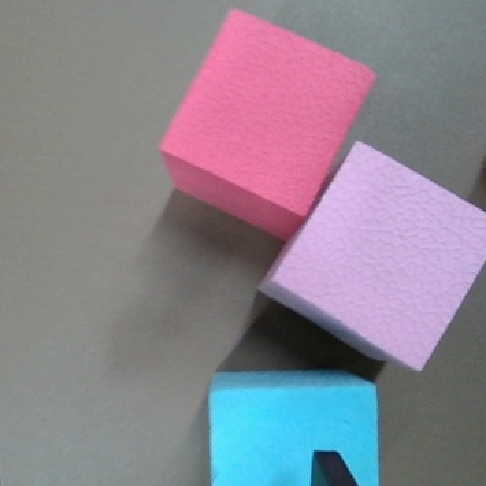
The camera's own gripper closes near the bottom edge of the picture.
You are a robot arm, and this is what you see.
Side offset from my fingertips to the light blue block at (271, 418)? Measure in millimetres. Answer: Maybe 40 mm to the right.
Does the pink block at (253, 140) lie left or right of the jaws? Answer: That's right.
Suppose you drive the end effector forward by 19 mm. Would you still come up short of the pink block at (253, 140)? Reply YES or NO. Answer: YES
